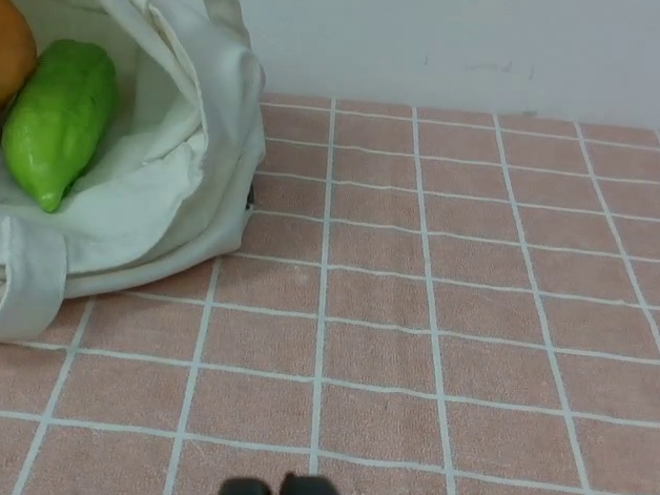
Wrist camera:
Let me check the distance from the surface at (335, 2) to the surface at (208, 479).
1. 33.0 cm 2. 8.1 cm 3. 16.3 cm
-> 1. 33.0 cm
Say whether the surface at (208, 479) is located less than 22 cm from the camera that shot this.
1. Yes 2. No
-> 2. No
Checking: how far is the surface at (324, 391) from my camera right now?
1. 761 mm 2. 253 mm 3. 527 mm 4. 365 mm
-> 4. 365 mm
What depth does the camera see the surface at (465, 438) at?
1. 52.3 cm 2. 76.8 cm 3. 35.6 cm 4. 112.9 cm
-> 3. 35.6 cm
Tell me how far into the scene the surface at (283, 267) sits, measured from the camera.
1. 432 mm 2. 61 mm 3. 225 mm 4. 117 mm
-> 1. 432 mm
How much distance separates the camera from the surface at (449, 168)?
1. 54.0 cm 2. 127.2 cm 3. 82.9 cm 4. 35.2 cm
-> 1. 54.0 cm
